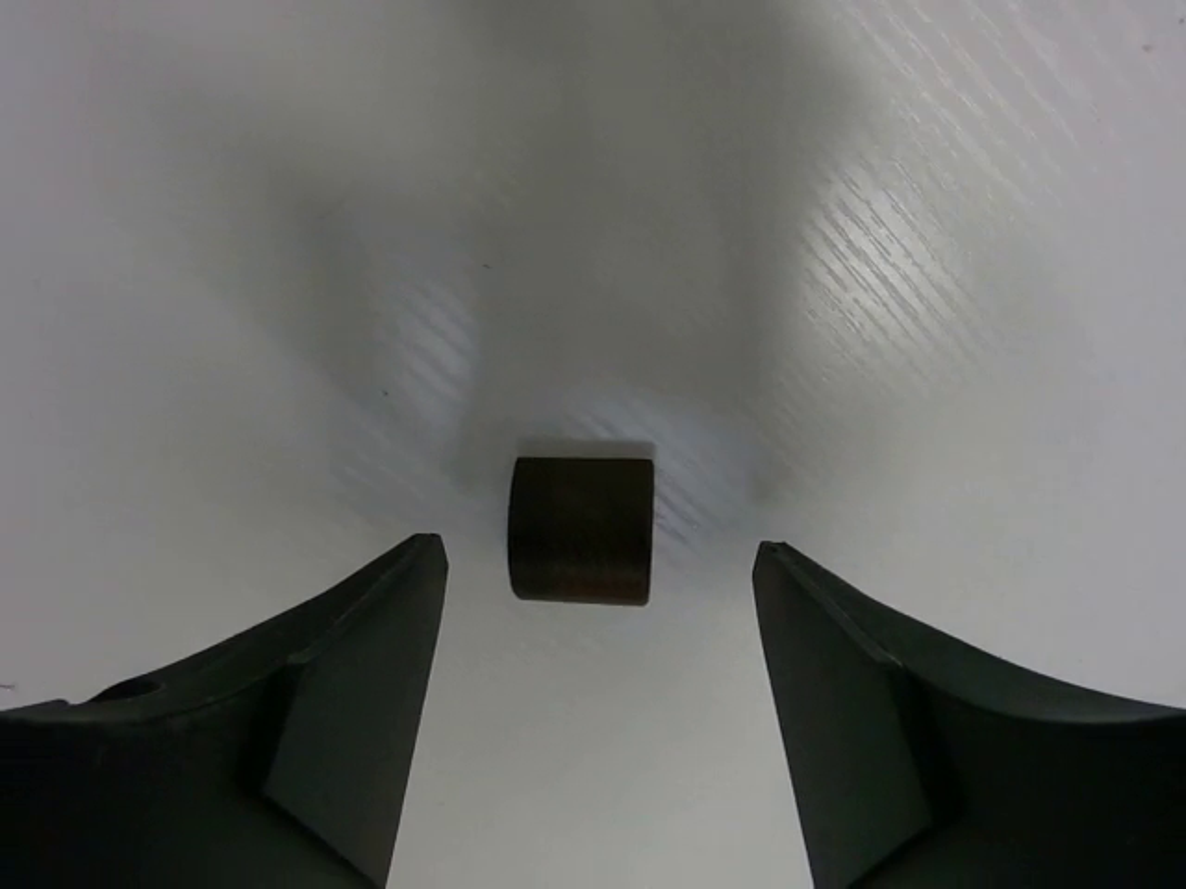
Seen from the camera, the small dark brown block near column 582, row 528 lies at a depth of 15 centimeters.
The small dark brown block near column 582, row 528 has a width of 3 centimeters.
